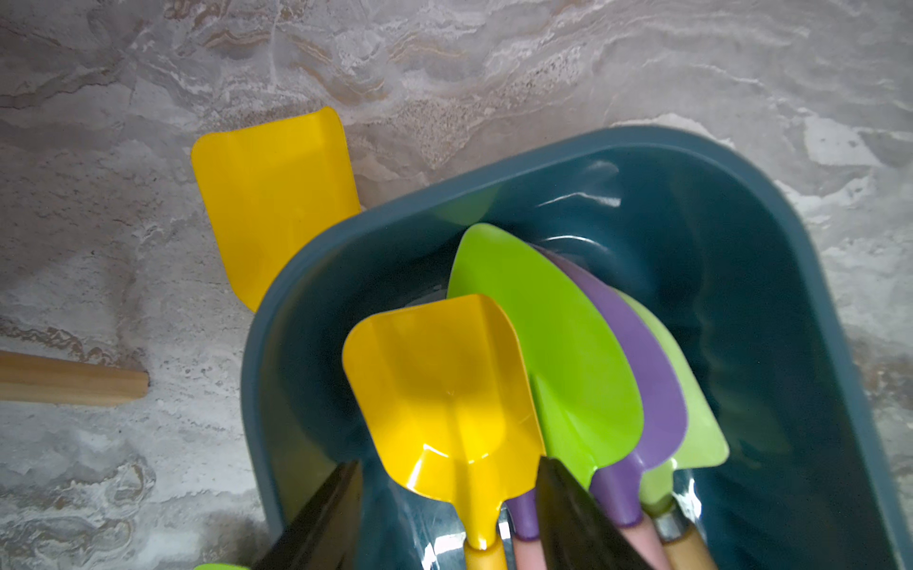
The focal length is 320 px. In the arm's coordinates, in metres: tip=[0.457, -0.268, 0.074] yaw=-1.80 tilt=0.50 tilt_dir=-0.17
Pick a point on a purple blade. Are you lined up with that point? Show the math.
Purple blade: at (613, 485)
Where the gripper would land: (452, 409)
Offset right in the picture ≈ 0.060 m
Offset up in the picture ≈ -0.017 m
Picture right, in the arm's axes = (cos(yaw), sin(yaw)) = (cos(-1.80), sin(-1.80)) = (-0.227, -0.974)
Picture up, in the arm's axes = (-sin(yaw), cos(yaw)) = (0.974, -0.227)
Move = offset right × picture right + offset up × picture up = 0.060 × (-0.227, -0.974) + (-0.017) × (0.974, -0.227) = (-0.030, -0.055) m
Target = tip + move = (0.457, -0.268) + (-0.030, -0.055) = (0.427, -0.323) m
Distance to move = √((-0.030)² + (-0.055)²) = 0.063 m
Lined up (within 0.02 m)? 0.063 ≥ 0.02, so no
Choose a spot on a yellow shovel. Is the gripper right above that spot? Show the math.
Yellow shovel: at (274, 171)
Where the gripper would land: (452, 409)
Offset right in the picture ≈ -0.077 m
Offset up in the picture ≈ 0.102 m
Picture right, in the arm's axes = (cos(yaw), sin(yaw)) = (cos(-1.80), sin(-1.80)) = (-0.227, -0.974)
Picture up, in the arm's axes = (-sin(yaw), cos(yaw)) = (0.974, -0.227)
Move = offset right × picture right + offset up × picture up = -0.077 × (-0.227, -0.974) + 0.102 × (0.974, -0.227) = (0.117, 0.052) m
Target = tip + move = (0.457, -0.268) + (0.117, 0.052) = (0.574, -0.216) m
Distance to move = √(0.117² + 0.052²) = 0.128 m
Lined up (within 0.02 m)? 0.128 ≥ 0.02, so no
